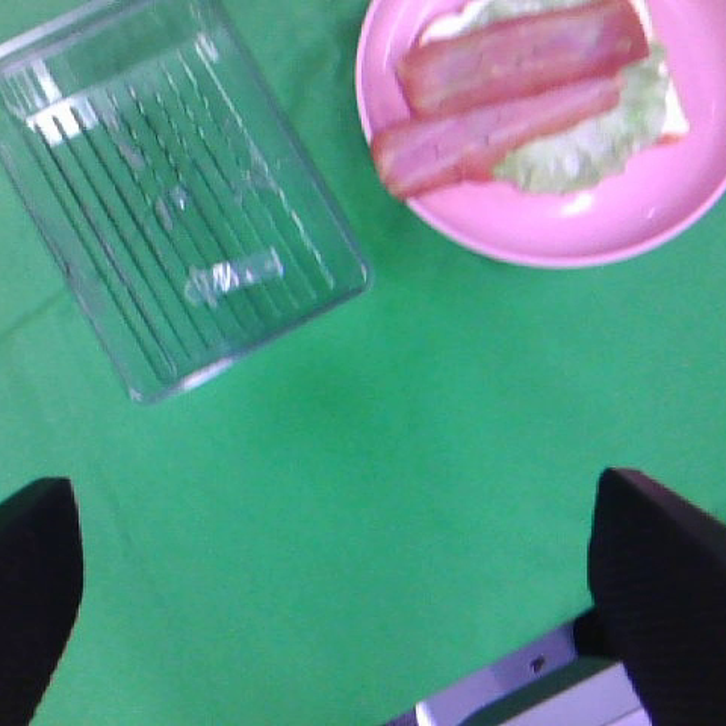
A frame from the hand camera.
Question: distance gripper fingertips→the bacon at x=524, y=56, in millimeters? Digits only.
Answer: 336

